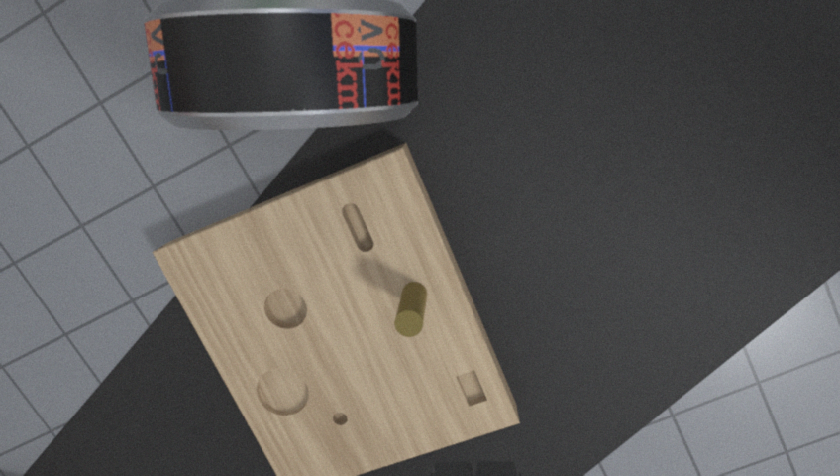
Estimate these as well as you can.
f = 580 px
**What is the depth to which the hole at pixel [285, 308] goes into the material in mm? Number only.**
6

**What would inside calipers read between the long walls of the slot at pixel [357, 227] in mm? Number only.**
7

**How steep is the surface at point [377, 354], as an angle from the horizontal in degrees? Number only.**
0

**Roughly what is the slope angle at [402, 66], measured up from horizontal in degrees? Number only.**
68

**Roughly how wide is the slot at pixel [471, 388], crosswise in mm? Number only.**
9

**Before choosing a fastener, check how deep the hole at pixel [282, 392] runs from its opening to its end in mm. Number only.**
3

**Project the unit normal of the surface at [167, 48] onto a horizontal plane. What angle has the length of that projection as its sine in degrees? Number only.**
33

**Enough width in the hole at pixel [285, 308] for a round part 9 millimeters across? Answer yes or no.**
yes

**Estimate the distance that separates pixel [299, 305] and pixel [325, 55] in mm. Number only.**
128

